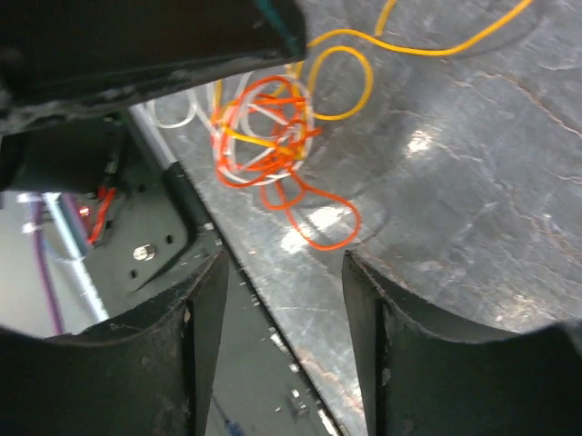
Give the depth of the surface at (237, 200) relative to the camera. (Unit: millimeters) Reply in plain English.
That's 204 mm.
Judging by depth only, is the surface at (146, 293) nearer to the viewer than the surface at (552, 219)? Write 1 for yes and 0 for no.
0
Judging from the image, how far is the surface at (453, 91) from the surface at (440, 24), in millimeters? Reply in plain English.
It's about 30 mm.
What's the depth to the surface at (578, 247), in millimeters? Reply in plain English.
Around 135 mm.
